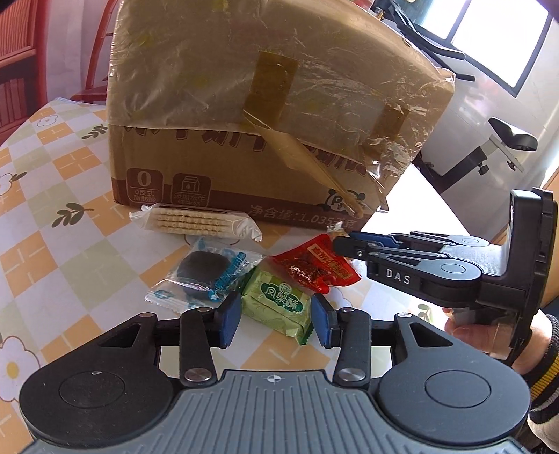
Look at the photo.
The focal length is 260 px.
Q1. How much distance separates the camera from the spot at column 453, row 262 in cm?
A1. about 14.8 centimeters

Q2. How much distance separates the camera from the spot at column 270, row 225 in cm?
A2. about 28.3 centimeters

Q3. How much distance separates the camera from the spot at column 352, row 160 in cm?
A3. about 22.3 centimeters

Q4. How much distance separates the camera from the spot at column 367, row 146 in cm?
A4. about 21.5 centimeters

Q5. How much distance separates the camera from the spot at column 252, row 425 in cm?
A5. about 4.4 centimeters

Q6. How much distance separates the camera from the spot at column 434, row 89 in cm?
A6. about 17.2 centimeters

